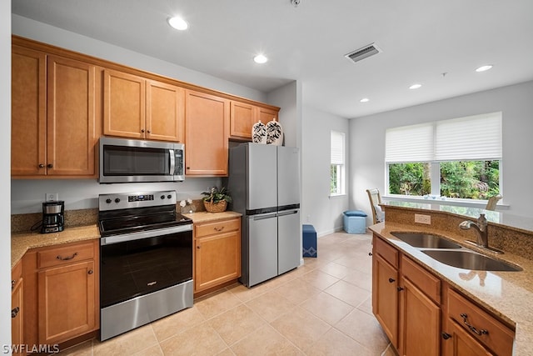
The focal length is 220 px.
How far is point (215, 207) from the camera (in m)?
2.893
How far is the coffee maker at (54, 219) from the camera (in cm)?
189.5
